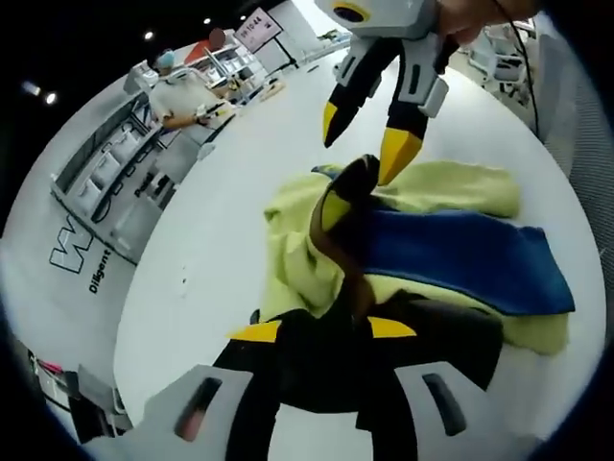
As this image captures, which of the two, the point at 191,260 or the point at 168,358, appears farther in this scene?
the point at 191,260

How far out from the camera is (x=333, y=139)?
0.634ft

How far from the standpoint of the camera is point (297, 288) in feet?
0.499

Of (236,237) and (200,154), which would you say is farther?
(200,154)

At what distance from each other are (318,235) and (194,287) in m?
0.260

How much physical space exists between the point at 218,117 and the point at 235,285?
1.290m

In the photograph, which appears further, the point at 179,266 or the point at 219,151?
the point at 219,151

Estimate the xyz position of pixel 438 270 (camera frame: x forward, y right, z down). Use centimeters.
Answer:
(10.9, 8.0, 2.6)

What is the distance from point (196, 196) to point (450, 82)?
725 mm

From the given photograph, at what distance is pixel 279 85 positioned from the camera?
941 millimetres

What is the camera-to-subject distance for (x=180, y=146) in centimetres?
176.6

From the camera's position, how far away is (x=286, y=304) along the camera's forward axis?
14.2 cm

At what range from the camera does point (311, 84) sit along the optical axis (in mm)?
684

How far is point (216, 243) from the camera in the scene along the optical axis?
0.318 metres

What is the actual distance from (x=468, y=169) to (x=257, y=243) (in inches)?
10.18

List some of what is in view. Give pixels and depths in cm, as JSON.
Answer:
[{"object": "white table", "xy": [249, 192], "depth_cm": 35.3}]

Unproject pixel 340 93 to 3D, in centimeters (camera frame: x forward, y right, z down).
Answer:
(16.6, 2.7, -13.3)

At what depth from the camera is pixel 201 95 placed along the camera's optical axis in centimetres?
99.8
